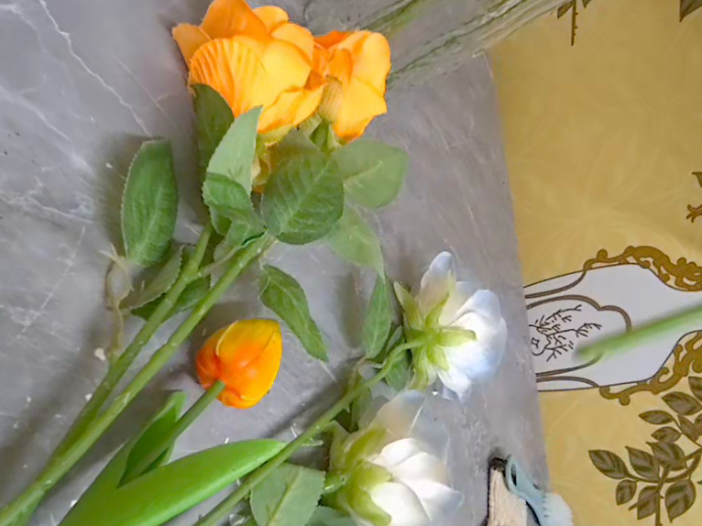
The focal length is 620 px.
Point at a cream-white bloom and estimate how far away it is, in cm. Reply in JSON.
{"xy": [457, 333], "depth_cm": 41.5}
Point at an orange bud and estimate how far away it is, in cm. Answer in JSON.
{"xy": [244, 352], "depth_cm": 26.8}
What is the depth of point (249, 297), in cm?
32.1
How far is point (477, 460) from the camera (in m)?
0.505
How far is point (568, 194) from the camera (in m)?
0.725
